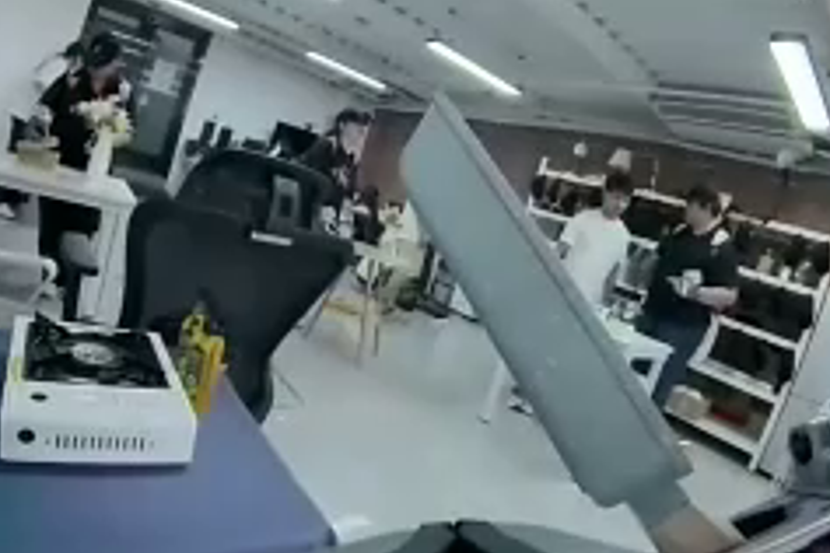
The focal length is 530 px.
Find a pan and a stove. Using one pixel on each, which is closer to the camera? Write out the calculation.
Pan: pixel (541, 330), depth ≈ 19.2 cm
Stove: pixel (96, 393), depth ≈ 63.7 cm
Comparison: 19.2 < 63.7
Answer: pan
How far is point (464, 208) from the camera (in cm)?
21.5
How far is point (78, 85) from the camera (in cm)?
227.7
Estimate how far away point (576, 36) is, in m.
3.68
